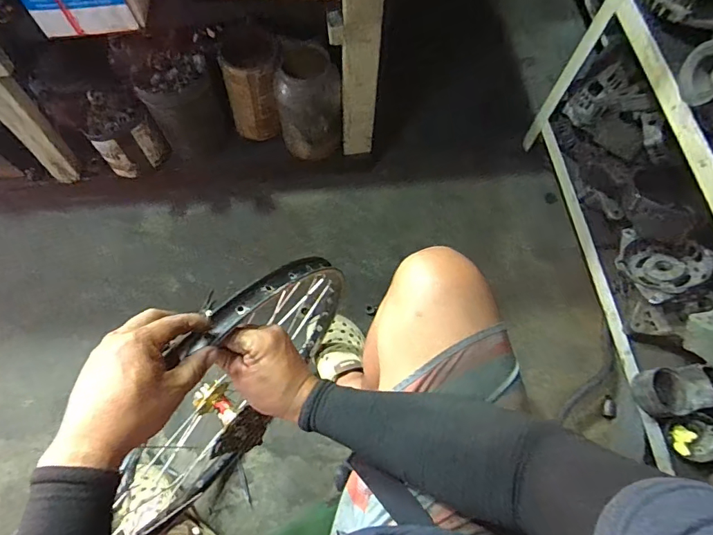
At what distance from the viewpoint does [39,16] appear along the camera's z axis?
0.756m

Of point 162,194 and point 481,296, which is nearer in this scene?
point 481,296

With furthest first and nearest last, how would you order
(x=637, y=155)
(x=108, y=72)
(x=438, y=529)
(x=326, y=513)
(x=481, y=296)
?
(x=108, y=72) → (x=637, y=155) → (x=326, y=513) → (x=481, y=296) → (x=438, y=529)

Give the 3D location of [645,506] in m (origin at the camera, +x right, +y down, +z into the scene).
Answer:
(0.171, 0.142, 0.287)

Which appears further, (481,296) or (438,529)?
(481,296)

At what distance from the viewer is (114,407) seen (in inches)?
13.73

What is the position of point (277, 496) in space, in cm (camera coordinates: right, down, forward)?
(-16.4, 46.5, 91.1)

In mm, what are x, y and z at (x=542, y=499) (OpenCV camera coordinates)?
(149, 188, 382)

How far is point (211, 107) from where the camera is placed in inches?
40.24

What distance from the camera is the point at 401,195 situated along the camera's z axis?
3.709 feet

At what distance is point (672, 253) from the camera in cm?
90.4

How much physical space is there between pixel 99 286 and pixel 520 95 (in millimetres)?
1265

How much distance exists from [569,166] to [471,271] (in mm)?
662

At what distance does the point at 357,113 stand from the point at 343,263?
347 millimetres

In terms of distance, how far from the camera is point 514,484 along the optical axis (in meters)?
0.396

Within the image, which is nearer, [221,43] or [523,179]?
[221,43]

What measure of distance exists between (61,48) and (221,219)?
545 millimetres

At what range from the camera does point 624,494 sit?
303mm

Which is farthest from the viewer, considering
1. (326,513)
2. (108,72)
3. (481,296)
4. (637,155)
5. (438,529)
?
(108,72)

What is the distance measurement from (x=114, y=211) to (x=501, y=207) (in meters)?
0.988

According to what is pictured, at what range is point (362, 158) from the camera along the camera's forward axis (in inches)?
45.03

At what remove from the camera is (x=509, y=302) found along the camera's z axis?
1.084 metres

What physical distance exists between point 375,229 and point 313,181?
0.202 m
